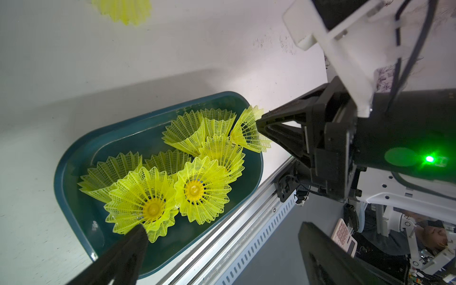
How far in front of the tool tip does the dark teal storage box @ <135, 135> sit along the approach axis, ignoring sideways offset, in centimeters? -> roughly 13.6 cm
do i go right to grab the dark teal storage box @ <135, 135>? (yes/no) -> no
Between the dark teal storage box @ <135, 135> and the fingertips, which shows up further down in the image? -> the fingertips
